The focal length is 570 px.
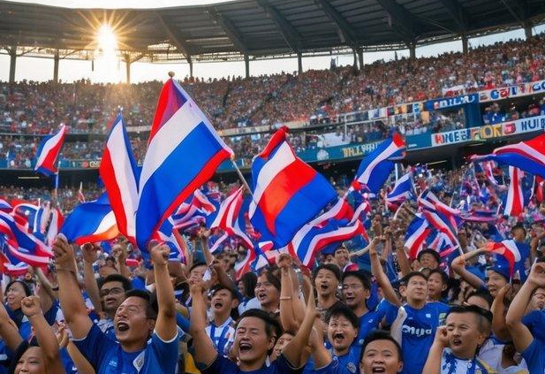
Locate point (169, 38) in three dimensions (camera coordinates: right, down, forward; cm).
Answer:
(-699, -997, 3968)

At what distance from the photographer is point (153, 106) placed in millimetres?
40822

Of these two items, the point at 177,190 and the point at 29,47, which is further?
the point at 29,47

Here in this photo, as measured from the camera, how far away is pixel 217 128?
3726 centimetres

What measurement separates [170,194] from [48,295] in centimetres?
273

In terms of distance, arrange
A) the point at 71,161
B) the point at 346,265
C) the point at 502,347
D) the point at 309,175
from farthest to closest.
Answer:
1. the point at 71,161
2. the point at 346,265
3. the point at 309,175
4. the point at 502,347

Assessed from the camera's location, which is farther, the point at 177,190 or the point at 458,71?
the point at 458,71

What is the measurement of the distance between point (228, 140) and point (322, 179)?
3070 centimetres

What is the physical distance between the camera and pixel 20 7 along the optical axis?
117 feet

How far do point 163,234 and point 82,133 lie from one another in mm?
34014

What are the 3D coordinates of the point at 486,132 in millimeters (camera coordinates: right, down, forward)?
(10362, -2604, 27665)

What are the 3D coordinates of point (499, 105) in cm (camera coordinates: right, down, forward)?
(1168, -412, 2946)

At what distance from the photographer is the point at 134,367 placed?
3328 mm

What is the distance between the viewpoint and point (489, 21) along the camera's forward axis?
3381 cm

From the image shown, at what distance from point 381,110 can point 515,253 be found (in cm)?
2583

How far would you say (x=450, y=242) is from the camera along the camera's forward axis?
8.67m

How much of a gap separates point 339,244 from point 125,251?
10.5 ft

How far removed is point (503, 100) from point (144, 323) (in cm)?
2915

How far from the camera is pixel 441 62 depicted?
3411 cm

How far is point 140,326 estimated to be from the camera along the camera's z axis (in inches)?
136

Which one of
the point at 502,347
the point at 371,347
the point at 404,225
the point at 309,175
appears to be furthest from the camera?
the point at 404,225

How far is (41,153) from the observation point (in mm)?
9008

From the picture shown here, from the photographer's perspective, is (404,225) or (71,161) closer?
(404,225)
